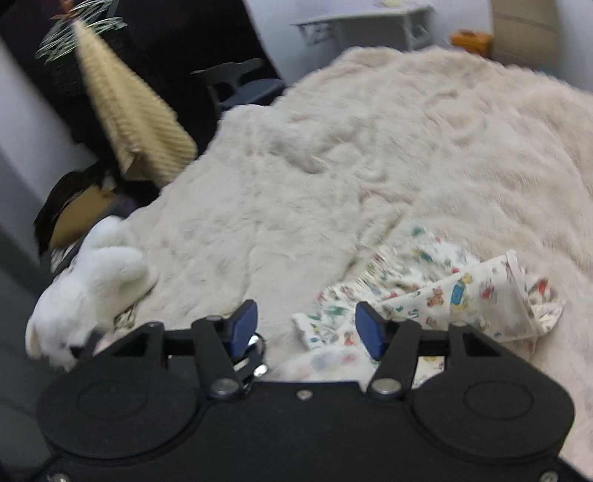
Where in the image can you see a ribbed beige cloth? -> (130, 119)
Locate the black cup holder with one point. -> not in view
